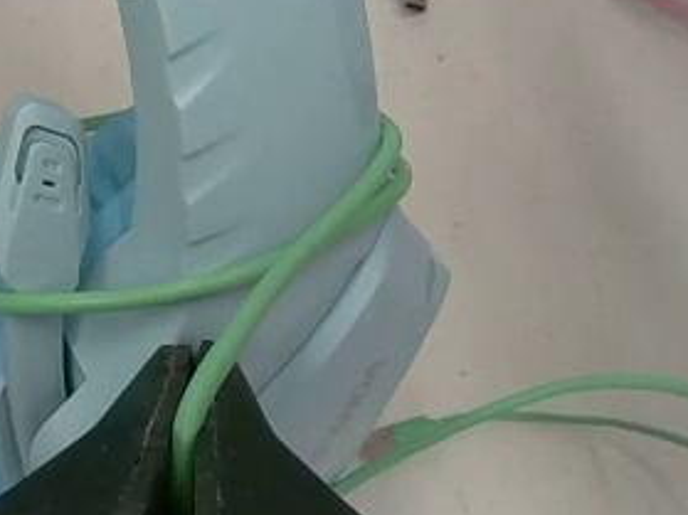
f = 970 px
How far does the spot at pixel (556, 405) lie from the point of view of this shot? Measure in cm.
41 centimetres.
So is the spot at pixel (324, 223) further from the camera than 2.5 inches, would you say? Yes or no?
Yes.
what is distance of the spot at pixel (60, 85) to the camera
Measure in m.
Looks like 0.54 metres.
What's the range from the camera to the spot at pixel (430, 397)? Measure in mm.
421 millimetres, roughly.
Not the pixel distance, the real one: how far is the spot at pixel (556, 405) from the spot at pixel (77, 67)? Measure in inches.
Close to 13 inches.
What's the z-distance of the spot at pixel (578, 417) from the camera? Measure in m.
It's 0.40 metres away.
